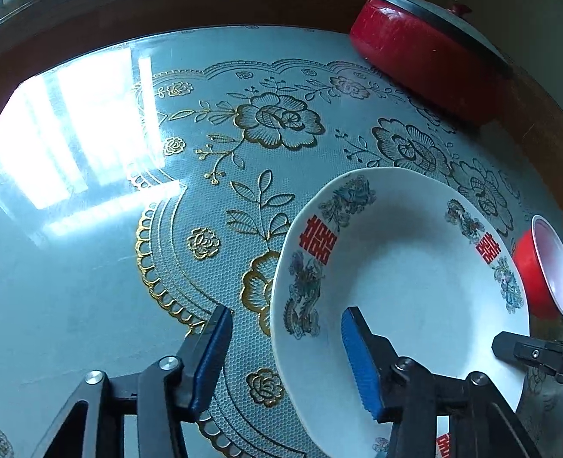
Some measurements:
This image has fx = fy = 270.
How far does the point at (248, 316) lie from the point of view of this shot? Reply in plain English.
Answer: Depth: 0.144 m.
Find the depth of the point at (310, 334). Reply in plain English.
Answer: Estimated at 0.121 m.
Say the depth of the point at (460, 287). Reply in plain English.
Answer: The camera is 0.166 m from the point at (460, 287).
